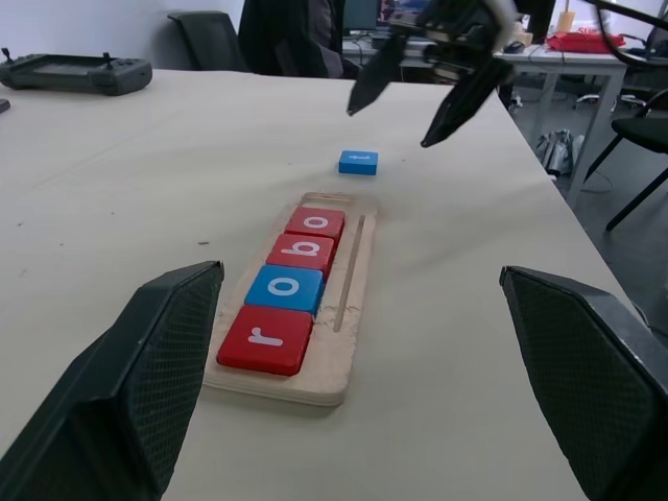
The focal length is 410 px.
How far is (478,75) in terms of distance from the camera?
282mm

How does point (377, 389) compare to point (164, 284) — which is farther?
point (377, 389)

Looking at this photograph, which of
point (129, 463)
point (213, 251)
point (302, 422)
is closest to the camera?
point (129, 463)

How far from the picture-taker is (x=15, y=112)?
1.688ft

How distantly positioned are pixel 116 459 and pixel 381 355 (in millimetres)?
134

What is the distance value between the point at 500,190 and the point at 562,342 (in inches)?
11.09

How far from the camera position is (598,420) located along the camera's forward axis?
0.07 m

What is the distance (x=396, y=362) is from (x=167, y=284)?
0.12 meters

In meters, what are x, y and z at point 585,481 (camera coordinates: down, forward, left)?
(0.040, 0.070, -0.043)

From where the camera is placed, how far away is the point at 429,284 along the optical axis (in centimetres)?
22.6

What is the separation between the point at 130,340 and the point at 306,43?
1.03 metres

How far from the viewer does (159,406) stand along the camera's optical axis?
6.7 centimetres

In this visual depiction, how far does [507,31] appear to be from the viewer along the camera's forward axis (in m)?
0.27

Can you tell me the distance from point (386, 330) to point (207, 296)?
12.1cm

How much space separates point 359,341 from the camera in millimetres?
191

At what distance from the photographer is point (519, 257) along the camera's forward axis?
0.837ft

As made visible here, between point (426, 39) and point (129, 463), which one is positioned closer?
point (129, 463)

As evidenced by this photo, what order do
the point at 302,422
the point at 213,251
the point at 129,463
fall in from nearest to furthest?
1. the point at 129,463
2. the point at 302,422
3. the point at 213,251

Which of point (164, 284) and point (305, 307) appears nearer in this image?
point (164, 284)

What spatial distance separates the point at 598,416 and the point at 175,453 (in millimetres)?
74

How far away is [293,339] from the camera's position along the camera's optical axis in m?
0.17

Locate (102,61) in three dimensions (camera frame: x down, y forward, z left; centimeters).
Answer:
(-29.4, 61.9, 35.5)

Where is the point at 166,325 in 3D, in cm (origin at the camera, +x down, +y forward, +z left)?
(1.2, 6.9, 2.8)
